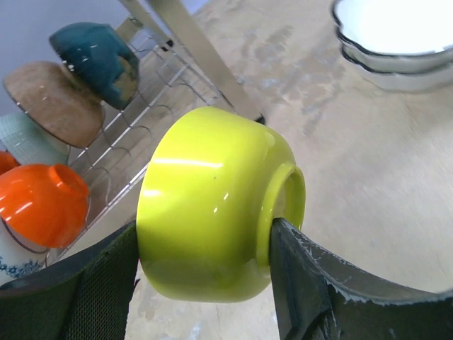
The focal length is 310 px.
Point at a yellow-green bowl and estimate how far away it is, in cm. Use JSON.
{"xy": [224, 183], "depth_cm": 12.6}
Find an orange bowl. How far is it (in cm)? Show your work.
Position in the image: (39, 194)
Opposite edges: (39, 164), (39, 244)
Size in pixels = 244 − 164 = 80 px
True size ≈ 9.0 cm
Depth = focal length × true size / size in pixels = 310 × 9.0 / 80 = 34.9 cm
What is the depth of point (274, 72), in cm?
38.1
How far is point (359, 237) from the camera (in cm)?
26.2
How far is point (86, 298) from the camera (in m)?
0.08
